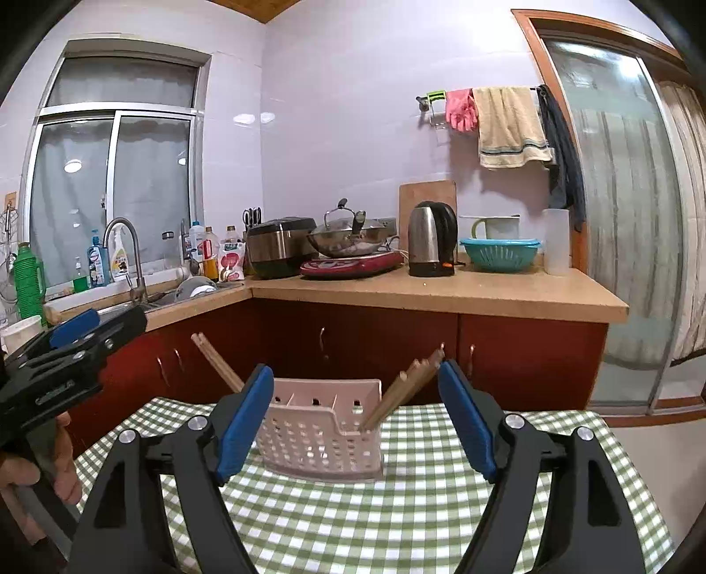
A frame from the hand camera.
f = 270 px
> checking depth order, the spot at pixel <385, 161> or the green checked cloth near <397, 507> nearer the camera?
green checked cloth near <397, 507>
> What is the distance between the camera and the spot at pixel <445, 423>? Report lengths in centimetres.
43.2
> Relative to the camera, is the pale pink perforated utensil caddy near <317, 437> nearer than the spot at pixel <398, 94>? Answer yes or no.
Yes.
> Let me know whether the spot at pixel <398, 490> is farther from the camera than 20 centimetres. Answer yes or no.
Yes.
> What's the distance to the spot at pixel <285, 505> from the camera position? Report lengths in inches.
11.0
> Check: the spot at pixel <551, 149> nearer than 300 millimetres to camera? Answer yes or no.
No.
